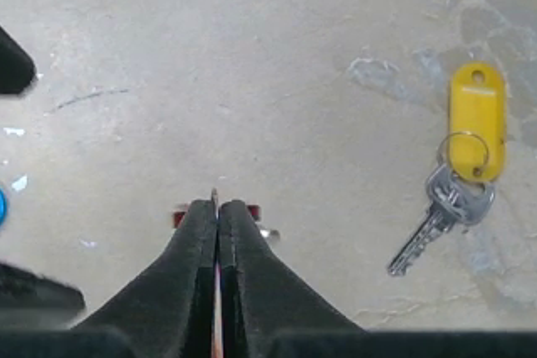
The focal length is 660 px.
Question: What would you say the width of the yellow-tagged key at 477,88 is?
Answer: I'd say 22 millimeters.

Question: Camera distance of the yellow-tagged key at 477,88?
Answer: Estimated at 264 millimeters.

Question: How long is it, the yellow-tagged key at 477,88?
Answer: 49 millimeters end to end.

